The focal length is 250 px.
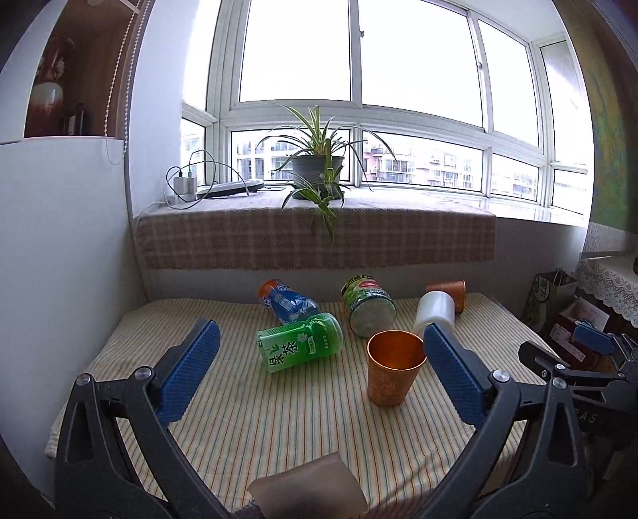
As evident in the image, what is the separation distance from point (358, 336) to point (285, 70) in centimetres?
128.5

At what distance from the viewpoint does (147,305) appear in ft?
1.568

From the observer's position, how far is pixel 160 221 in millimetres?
490

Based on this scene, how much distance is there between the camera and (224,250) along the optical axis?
0.525m

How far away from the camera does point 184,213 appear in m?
0.493

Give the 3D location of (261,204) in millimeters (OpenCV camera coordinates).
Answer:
(-132, -114, 549)

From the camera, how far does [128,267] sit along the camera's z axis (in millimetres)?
482

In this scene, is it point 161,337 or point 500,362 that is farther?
point 161,337

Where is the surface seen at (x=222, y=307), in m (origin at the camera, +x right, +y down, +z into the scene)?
(-0.209, 0.117, 0.498)

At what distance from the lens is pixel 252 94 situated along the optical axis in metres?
1.054

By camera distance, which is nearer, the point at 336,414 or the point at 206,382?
the point at 336,414

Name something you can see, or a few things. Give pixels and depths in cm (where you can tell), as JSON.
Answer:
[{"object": "blue bottle", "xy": [287, 305], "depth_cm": 40.6}, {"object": "orange metal cup", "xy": [393, 373], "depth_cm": 23.5}, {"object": "plant", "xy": [319, 168]}, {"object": "striped tablecloth", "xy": [255, 415], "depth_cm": 25.2}, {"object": "green tea bottle", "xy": [301, 347], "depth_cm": 32.5}, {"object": "green jar", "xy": [367, 305], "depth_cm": 38.9}]

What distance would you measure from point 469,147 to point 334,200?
4.154ft

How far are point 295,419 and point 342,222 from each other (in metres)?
0.390

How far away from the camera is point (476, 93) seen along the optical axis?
1142mm

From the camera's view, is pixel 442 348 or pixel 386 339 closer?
pixel 442 348

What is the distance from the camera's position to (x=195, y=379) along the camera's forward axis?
3.04 inches

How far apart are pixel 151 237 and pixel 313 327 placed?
17.79 inches
